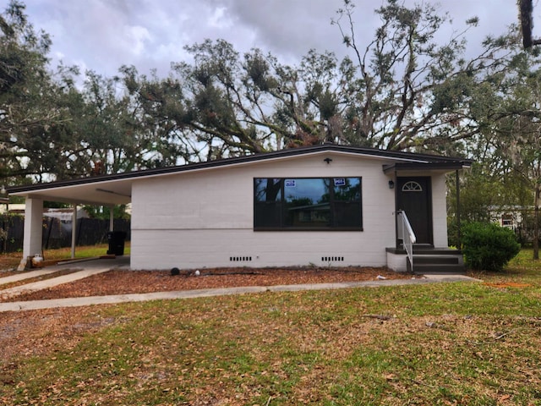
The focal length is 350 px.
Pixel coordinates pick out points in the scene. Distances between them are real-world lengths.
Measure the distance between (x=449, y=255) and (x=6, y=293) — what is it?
9855mm

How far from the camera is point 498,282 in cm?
702

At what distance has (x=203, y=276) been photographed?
8539mm

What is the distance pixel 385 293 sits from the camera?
6.02m

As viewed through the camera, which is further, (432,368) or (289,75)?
(289,75)

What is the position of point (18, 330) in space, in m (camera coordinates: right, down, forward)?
(-3.36, 1.69, 4.66)

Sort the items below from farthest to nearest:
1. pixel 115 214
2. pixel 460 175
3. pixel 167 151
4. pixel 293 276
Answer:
1. pixel 115 214
2. pixel 167 151
3. pixel 460 175
4. pixel 293 276

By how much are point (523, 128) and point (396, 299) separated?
1260 cm

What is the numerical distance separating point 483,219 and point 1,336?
1577cm

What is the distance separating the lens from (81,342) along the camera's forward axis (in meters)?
4.08

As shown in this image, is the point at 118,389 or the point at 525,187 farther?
the point at 525,187

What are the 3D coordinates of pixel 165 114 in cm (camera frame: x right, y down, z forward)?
(-550, -462, 1833)

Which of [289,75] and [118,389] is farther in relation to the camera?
[289,75]

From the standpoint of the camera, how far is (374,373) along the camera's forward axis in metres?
3.04

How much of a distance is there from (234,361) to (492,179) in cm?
1584

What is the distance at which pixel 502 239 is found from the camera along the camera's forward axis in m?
8.20

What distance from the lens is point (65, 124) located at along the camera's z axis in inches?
606

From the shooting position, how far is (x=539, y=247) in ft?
51.5

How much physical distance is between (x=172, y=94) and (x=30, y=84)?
684 cm

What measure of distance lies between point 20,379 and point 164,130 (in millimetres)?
17490

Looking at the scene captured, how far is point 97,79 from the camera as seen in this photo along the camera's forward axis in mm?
19953

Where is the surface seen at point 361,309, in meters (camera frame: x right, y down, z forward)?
(1.31, 1.54, 5.04)

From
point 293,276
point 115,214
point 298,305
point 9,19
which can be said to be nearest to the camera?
point 298,305
